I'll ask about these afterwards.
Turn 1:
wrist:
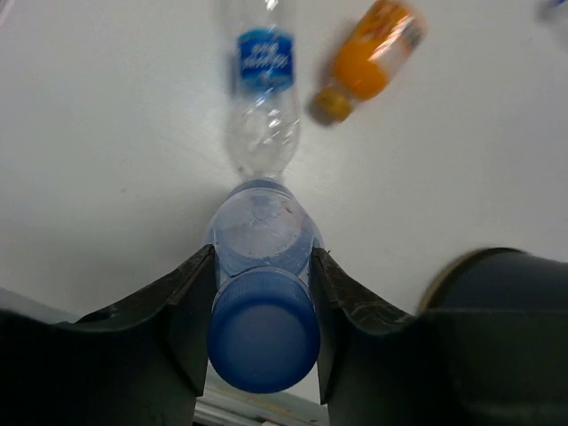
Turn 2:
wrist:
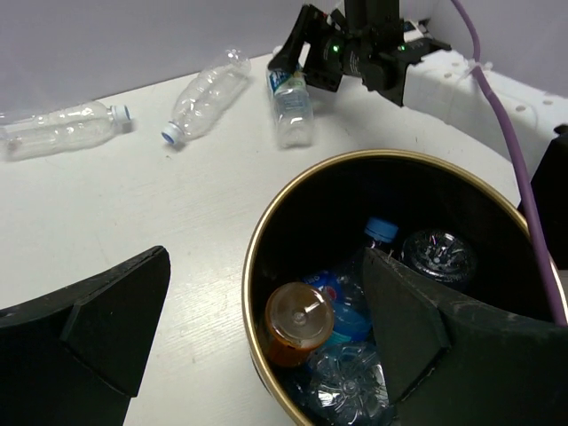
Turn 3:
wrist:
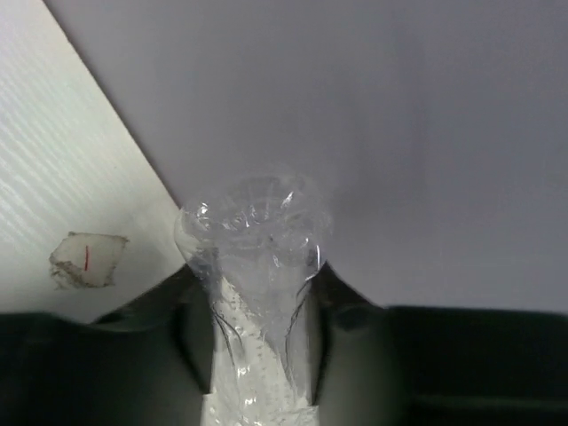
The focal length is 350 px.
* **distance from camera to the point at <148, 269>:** 5.8 inches
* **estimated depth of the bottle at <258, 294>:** 5.1 inches
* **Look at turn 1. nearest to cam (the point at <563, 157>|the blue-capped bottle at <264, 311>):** the blue-capped bottle at <264, 311>
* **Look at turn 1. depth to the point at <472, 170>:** 17.5 inches
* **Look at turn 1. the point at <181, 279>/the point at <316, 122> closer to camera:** the point at <181, 279>
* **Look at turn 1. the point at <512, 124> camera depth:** 17.9 inches
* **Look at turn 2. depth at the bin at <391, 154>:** 11.0 inches
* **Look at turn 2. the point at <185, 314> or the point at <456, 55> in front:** the point at <456, 55>
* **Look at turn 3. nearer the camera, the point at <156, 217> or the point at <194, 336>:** the point at <194, 336>
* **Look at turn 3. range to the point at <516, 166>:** 4.7 inches
